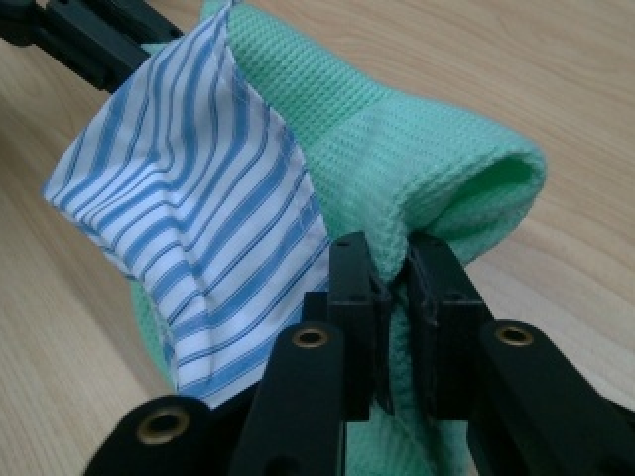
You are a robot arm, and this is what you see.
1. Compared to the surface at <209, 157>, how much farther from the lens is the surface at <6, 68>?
Approximately 6.4 inches.
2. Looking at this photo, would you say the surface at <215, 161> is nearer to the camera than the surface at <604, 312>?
Yes.
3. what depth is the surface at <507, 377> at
2.2 inches, roughly.
